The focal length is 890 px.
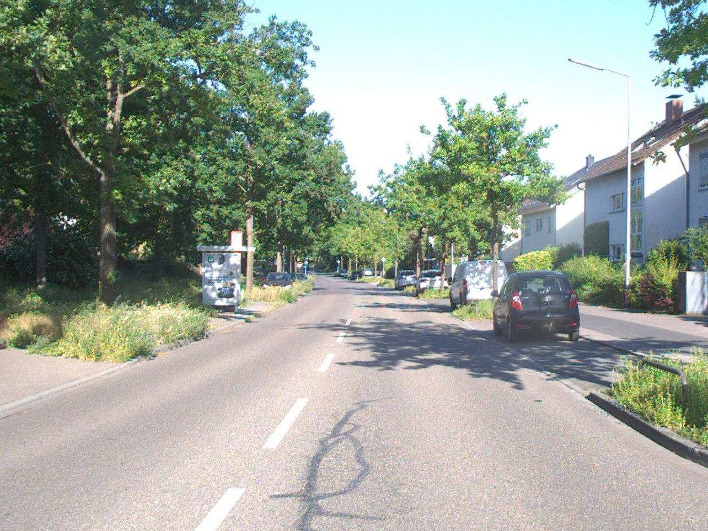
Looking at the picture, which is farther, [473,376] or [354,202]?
[354,202]

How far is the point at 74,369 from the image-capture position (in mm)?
14653

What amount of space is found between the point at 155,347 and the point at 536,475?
39.9 feet

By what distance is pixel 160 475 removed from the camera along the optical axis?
686 centimetres

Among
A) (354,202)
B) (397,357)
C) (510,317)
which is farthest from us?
(354,202)

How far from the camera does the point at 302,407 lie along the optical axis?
32.9 feet

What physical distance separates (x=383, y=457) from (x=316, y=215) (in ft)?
212

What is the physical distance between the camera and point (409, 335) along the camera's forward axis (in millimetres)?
21339

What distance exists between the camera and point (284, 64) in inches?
850

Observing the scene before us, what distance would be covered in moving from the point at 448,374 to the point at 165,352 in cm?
711

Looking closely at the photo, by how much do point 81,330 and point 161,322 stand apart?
2.47m

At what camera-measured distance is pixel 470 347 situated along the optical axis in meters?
18.4

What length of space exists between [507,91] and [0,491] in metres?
24.8

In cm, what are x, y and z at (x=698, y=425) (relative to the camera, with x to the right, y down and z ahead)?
(328, 145, 825)

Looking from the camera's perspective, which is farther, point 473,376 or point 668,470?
point 473,376

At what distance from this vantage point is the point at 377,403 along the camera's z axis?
10388mm

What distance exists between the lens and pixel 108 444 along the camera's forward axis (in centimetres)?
826

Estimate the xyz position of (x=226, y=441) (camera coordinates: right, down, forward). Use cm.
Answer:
(-115, 152, 817)

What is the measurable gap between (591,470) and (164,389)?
275 inches

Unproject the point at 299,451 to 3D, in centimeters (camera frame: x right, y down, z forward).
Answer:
(-47, 151, 768)

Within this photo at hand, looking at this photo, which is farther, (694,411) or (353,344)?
(353,344)

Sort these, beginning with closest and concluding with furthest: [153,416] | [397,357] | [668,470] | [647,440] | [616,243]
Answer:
[668,470] < [647,440] < [153,416] < [397,357] < [616,243]

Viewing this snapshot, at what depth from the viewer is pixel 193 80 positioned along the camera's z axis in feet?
68.4
